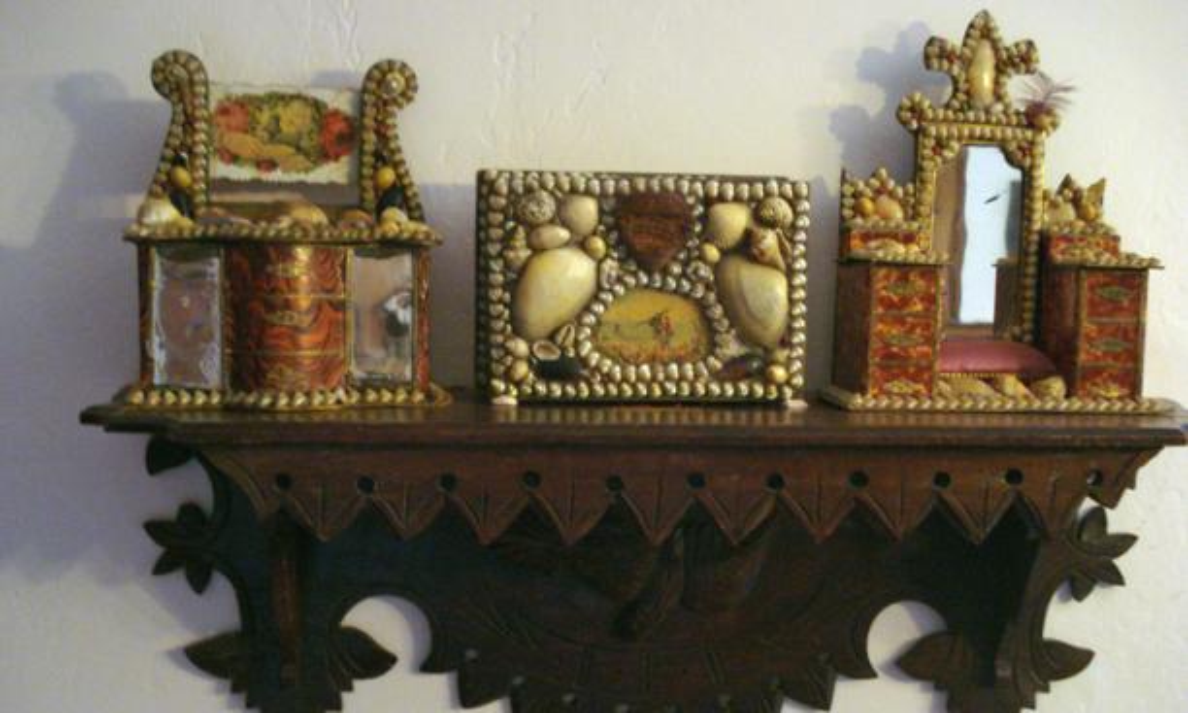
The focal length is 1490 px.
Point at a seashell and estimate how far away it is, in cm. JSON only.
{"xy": [754, 300], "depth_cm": 74.0}
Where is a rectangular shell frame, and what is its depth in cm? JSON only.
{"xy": [639, 286], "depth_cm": 74.1}
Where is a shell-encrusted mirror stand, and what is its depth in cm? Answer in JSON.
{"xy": [985, 261], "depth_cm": 78.9}
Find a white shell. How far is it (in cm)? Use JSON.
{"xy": [552, 292], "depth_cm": 72.9}
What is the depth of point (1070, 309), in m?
0.765
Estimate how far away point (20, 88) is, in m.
0.782
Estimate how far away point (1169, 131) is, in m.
0.831
